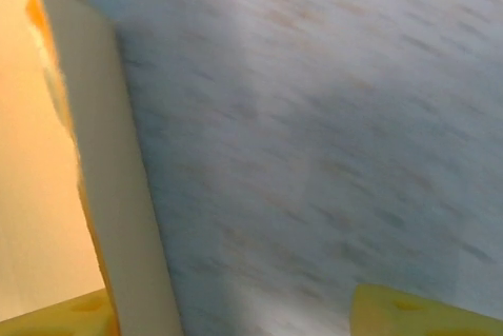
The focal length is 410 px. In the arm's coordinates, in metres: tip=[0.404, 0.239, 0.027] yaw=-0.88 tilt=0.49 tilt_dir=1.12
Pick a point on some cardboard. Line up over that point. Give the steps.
Cardboard: at (14, 94)
Going straight down, the gripper lands at: (257, 283)
Gap right in the picture ≈ -0.071 m
Gap up in the picture ≈ 0.051 m
Picture right, in the arm's axes = (cos(yaw), sin(yaw)) = (cos(-0.88), sin(-0.88)) = (0.637, -0.771)
Picture up, in the arm's axes = (-sin(yaw), cos(yaw)) = (0.771, 0.637)
Move = gap right × picture right + gap up × picture up = -0.071 × (0.637, -0.771) + 0.051 × (0.771, 0.637) = (-0.006, 0.087) m
New position = tip + move = (0.404, 0.239) + (-0.006, 0.087) = (0.398, 0.326) m
Distance to move = √((-0.006)² + 0.087²) = 0.087 m
Already lined up (within 0.02 m)? 0.087 ≥ 0.02, so no
